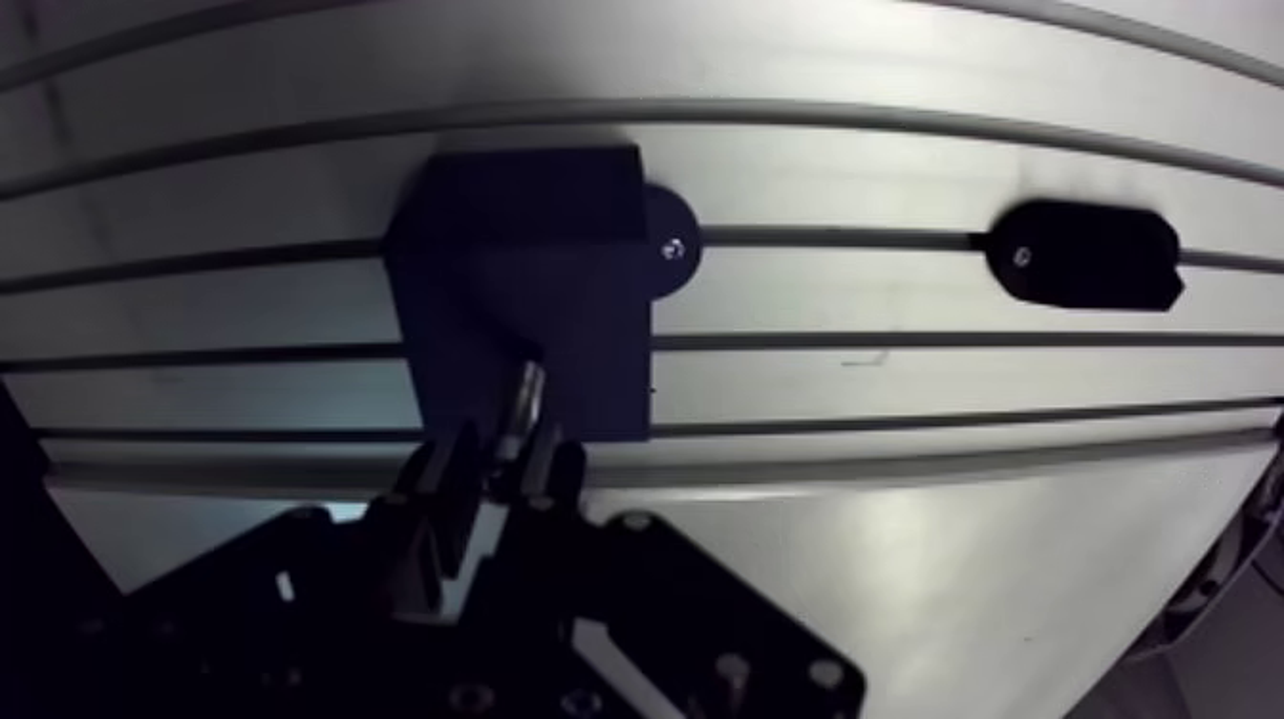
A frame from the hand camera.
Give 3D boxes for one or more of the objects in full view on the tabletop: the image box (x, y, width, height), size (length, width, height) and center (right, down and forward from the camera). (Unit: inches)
1. black plastic bracket: [976, 199, 209, 113], [3.9, 1.4, 1.4], [7.3, -1.7, 10.2] in

